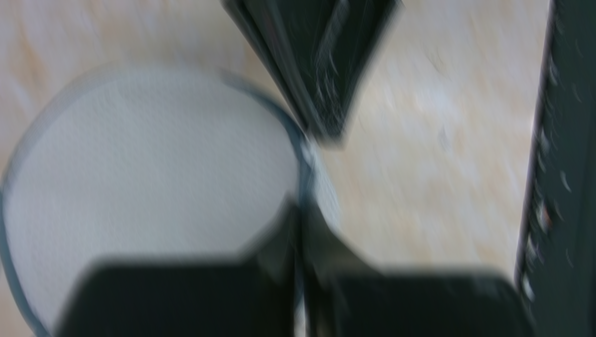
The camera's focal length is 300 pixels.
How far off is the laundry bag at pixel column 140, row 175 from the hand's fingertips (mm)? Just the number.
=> 84
